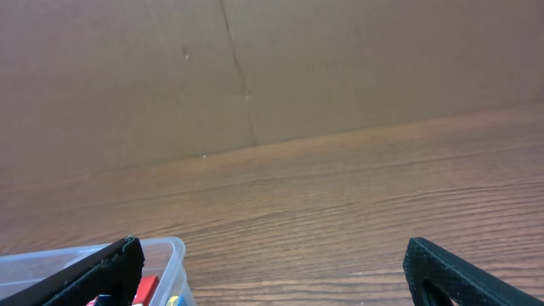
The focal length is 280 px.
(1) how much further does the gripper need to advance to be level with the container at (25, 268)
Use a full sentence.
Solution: Counting only the direction the gripper points, the container at (25, 268) is ahead of the jaw tips by 5.0 inches.
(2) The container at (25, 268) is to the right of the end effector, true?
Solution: Nope
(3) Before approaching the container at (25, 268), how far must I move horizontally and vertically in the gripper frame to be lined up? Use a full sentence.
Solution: The alignment correction needed for the container at (25, 268) in the gripper's frame is 9.6 inches to the left and 5.8 inches down.
